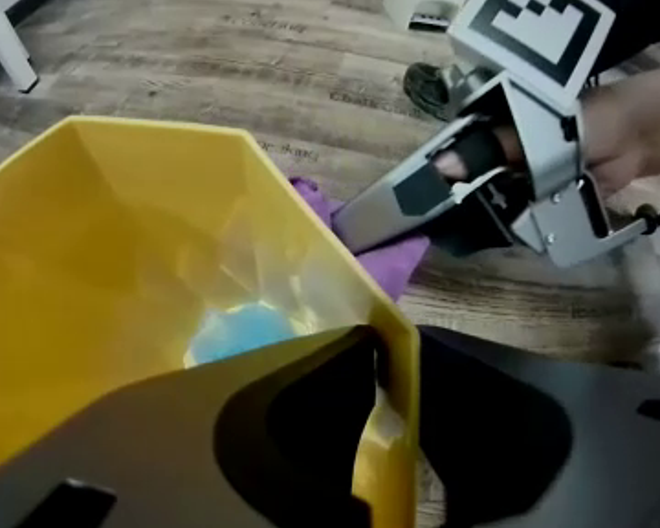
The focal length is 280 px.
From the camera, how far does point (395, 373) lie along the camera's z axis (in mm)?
107

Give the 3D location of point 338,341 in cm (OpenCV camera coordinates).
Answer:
(0.2, 2.6, 9.6)

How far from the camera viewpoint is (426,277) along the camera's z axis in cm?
37.7

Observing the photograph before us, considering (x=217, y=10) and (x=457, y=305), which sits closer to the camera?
(x=457, y=305)

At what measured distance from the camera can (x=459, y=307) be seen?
36.6cm

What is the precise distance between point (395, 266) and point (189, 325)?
0.484ft

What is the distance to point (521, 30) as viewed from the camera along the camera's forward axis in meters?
0.070

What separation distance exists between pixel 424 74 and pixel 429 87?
3.3 centimetres

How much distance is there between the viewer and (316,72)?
0.491 m

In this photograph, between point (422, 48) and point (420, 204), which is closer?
point (420, 204)

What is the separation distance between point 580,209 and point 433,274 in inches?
10.95

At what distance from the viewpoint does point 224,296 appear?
19.6 cm

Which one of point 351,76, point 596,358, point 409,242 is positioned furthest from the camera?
point 351,76

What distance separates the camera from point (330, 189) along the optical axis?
411mm

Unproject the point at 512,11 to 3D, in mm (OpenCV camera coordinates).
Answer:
(75, -105, 69)

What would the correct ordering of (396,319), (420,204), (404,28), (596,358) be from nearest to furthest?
(396,319)
(420,204)
(596,358)
(404,28)

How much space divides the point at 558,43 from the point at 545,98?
0.029 metres

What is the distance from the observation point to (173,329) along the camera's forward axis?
0.625 feet

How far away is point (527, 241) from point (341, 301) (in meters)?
0.103

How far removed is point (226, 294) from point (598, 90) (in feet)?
0.872

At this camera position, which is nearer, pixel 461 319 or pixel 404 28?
pixel 461 319

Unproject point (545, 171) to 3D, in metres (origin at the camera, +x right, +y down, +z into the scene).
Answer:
(0.088, -0.035, 0.088)

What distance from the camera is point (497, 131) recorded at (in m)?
0.103
